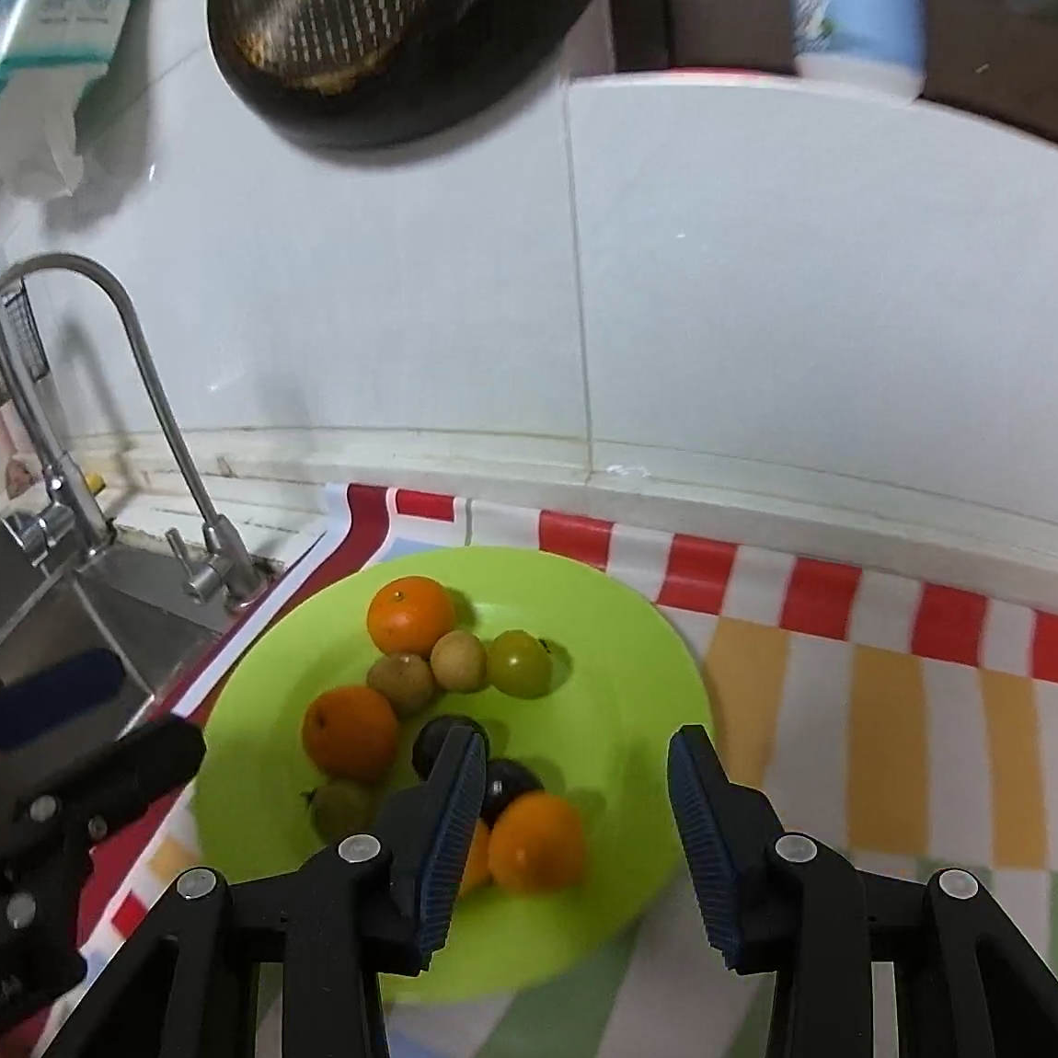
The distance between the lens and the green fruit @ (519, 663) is 22.8 centimetres.
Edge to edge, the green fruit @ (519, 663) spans 2.7 centimetres.
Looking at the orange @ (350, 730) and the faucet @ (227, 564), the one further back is the faucet.
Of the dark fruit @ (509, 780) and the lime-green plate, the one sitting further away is the lime-green plate.
